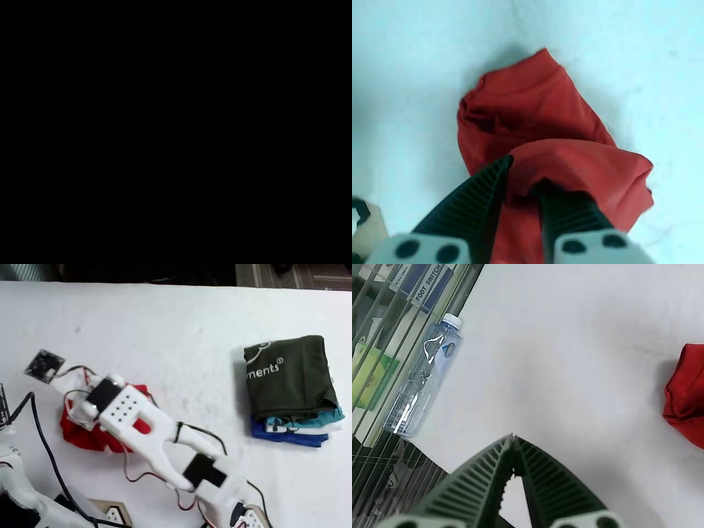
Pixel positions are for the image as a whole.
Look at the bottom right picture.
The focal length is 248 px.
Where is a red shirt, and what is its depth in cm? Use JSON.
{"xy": [687, 396], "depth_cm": 24.4}
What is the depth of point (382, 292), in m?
0.449
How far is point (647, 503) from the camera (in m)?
0.257
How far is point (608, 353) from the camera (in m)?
0.326
